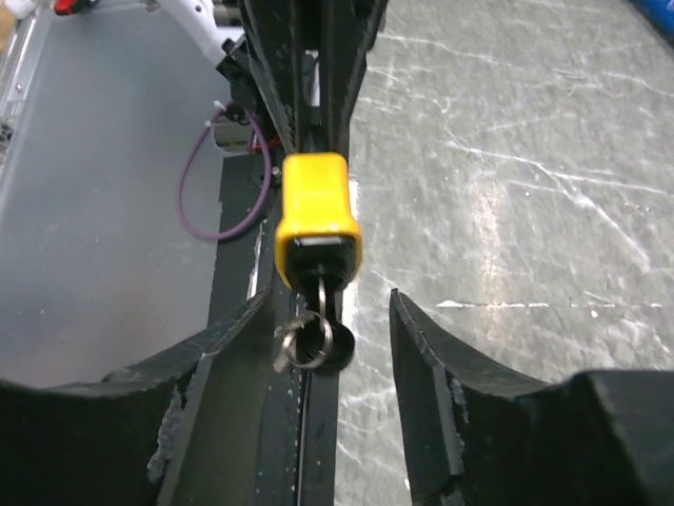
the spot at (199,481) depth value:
0.078 m
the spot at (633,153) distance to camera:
0.448 m
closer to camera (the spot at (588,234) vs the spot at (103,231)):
the spot at (588,234)
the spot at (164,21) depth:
0.664 m
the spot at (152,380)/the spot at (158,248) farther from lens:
the spot at (158,248)
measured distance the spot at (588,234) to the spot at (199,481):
0.456 m
